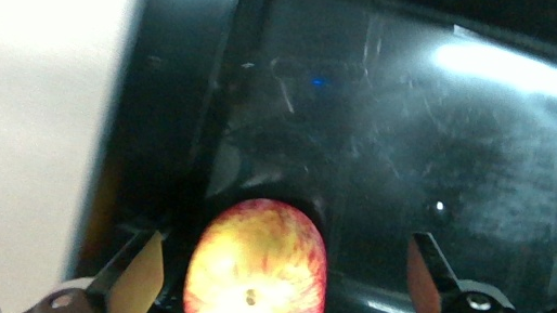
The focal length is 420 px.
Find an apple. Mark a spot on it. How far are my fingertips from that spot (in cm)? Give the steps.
Where the fingertips would meet: pixel (284, 257), depth ≈ 16.4 cm
Apple: pixel (255, 276), depth ≈ 18.9 cm
Forward = object depth − fingertip depth = 18.9 − 16.4 = 2.5 cm
Right of the fingertips ≈ -1.5 cm
Down from the fingertips ≈ 1.8 cm
Total distance = √(forward² + right² + down²) = √(2.5² + (-1.5)² + 1.8²) = 3.4 cm
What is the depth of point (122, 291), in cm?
12.0
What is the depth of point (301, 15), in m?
0.243
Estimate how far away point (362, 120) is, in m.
0.246
